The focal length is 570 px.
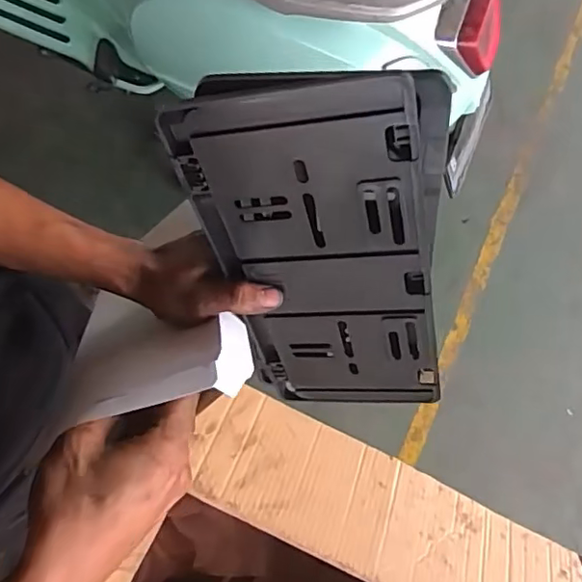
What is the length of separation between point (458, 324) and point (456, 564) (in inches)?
33.44

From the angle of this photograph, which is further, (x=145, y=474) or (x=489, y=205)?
(x=489, y=205)

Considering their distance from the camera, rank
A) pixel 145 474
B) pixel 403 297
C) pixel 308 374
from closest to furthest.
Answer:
pixel 145 474, pixel 403 297, pixel 308 374

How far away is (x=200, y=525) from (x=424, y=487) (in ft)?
1.58

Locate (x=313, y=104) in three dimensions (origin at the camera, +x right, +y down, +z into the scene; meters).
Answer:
(0.011, -0.095, 0.289)

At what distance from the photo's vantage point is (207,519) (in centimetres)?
104.1

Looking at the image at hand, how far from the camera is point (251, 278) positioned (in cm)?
39.1

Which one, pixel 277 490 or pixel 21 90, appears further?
pixel 21 90

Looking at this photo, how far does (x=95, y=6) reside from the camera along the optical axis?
1112 millimetres

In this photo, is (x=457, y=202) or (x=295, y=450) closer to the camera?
(x=295, y=450)

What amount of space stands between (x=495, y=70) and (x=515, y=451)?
3.363ft

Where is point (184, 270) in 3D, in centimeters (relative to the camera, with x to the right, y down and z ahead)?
(-7.6, -1.5, 40.5)

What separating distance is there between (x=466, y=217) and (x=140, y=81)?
903 millimetres

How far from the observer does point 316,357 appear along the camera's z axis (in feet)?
1.47

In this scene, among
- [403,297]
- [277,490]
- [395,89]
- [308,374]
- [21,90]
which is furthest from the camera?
[21,90]

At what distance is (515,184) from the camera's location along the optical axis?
1543mm

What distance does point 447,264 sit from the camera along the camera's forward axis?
60.30 inches

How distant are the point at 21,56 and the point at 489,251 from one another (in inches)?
50.61

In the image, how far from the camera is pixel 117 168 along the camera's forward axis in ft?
4.77

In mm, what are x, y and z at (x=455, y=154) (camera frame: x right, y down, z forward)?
(340, -282, 1178)

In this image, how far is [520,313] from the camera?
4.972ft

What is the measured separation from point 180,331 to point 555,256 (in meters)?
1.34

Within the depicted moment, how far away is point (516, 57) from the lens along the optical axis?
1.61 meters
